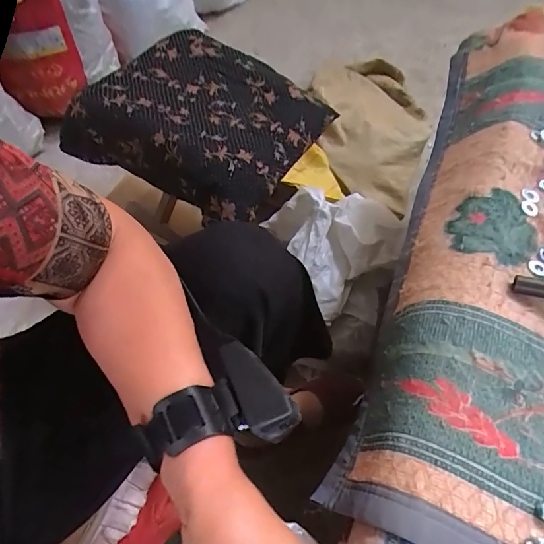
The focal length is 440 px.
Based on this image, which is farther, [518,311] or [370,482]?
[518,311]

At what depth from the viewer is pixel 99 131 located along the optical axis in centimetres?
69.7

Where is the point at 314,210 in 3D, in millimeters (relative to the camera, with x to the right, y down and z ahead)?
(71, -103, 728)

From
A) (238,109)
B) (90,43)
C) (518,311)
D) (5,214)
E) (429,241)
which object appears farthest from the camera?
(90,43)

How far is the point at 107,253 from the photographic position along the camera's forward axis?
1.073 feet

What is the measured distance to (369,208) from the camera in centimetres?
83.1

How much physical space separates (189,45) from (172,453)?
731 mm

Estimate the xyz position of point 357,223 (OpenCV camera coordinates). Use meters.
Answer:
(0.153, -0.087, 0.783)

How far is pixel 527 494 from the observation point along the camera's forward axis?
307mm

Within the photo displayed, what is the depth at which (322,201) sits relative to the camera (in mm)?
734

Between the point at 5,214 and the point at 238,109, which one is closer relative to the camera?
the point at 5,214

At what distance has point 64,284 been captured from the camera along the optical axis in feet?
1.006

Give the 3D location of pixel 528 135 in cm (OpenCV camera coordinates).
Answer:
(29.7, -15.8, 50.5)

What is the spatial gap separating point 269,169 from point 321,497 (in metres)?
0.474

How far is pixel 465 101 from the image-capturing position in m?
0.588

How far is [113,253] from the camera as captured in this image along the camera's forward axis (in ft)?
1.079

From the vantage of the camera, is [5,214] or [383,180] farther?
[383,180]

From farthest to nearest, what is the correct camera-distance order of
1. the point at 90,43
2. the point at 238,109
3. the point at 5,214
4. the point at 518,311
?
1. the point at 90,43
2. the point at 238,109
3. the point at 518,311
4. the point at 5,214

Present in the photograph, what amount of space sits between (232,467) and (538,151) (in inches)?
18.59

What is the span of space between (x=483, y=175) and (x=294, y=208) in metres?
0.354

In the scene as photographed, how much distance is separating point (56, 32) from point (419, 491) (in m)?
1.062

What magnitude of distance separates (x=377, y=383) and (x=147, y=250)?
0.232m

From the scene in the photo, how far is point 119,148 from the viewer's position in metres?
0.705
